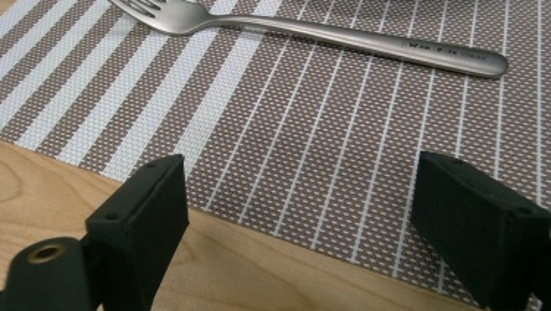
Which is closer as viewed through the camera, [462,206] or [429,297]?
[462,206]

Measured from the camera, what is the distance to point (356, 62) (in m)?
0.137

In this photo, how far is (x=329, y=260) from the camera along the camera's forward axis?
0.332 feet

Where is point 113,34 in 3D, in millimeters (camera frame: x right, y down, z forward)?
(-82, -62, 161)

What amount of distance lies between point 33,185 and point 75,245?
8.8cm

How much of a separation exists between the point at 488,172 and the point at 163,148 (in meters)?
0.118

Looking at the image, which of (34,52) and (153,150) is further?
(34,52)

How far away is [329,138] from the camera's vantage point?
4.75 inches

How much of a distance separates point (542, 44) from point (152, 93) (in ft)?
0.548

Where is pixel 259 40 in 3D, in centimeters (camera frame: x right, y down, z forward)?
(-0.8, -5.4, 14.8)

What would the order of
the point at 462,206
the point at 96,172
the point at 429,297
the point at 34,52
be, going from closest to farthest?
the point at 462,206 < the point at 429,297 < the point at 96,172 < the point at 34,52

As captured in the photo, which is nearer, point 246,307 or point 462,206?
point 462,206

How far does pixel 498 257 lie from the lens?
0.062 meters

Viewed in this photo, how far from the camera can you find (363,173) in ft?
0.371

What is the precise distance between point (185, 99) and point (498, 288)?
12.1cm

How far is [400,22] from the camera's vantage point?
145 mm

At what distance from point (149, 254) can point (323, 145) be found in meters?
0.073

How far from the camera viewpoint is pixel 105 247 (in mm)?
61

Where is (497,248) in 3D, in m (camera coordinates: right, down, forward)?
(0.043, 0.018, 0.062)

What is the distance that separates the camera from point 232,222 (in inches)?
4.31

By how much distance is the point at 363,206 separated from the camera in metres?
0.108

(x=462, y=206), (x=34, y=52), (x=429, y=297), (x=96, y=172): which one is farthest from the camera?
(x=34, y=52)

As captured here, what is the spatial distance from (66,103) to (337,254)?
13.2cm
